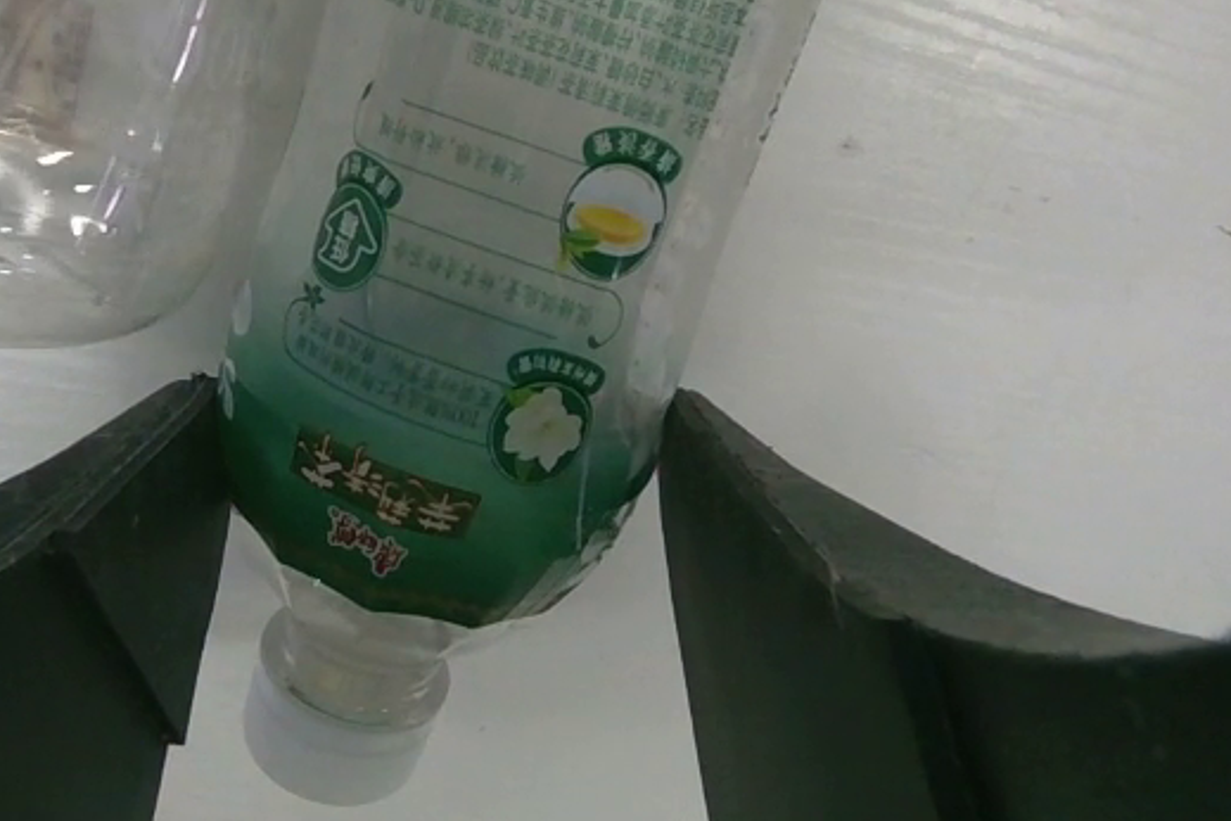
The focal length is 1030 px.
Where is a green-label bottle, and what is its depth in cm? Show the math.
Position in the image: (501, 186)
Edges: (305, 105), (717, 258)
Size in the image = √((717 - 305)² + (258 - 105)²) = 439 px
Actual size ≈ 5.3 cm
Distance = focal length × actual size / size in the image = 1030 × 5.3 / 439 = 12.4 cm
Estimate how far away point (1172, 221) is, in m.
0.207
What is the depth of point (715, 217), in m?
0.123
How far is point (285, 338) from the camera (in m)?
0.123
